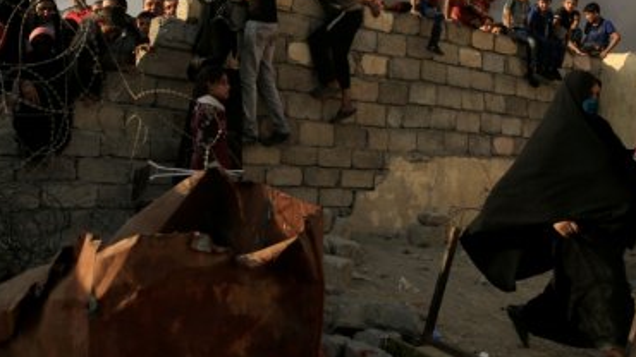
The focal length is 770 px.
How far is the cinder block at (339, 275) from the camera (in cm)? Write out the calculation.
Opposite edges: (337, 255), (337, 292)
Physical size ≈ 27.9 cm
Size in the image = 292 − 255 = 37 px
Distance from the camera = focal length × physical size ÷ size in the image = 770 × 27.9 ÷ 37 = 580.6 cm
